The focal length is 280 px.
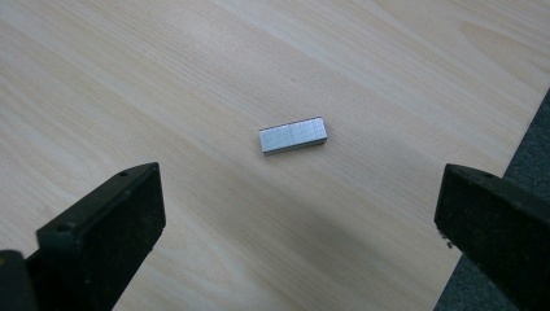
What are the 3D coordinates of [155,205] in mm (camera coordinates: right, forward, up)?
(-37, 86, -15)

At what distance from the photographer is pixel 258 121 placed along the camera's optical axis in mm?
158

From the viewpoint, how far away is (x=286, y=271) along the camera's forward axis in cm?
14.1

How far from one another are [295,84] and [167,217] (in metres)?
0.101

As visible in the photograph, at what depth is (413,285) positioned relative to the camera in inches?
5.37

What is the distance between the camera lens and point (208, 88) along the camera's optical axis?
16.4cm

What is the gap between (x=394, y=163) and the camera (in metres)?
0.149

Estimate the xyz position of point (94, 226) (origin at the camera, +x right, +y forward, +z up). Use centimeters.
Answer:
(-3.7, 5.8, -1.5)

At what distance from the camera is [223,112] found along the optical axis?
16.0cm

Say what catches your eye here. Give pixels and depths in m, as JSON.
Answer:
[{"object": "staple strip", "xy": [293, 135], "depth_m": 0.145}]

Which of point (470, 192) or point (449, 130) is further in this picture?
point (449, 130)

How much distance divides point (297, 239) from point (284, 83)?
86 millimetres

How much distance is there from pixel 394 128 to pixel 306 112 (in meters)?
0.049

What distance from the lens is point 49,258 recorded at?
0.178ft

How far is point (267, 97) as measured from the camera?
0.527 ft

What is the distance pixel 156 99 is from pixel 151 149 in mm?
30

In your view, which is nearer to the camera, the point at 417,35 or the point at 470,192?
the point at 470,192
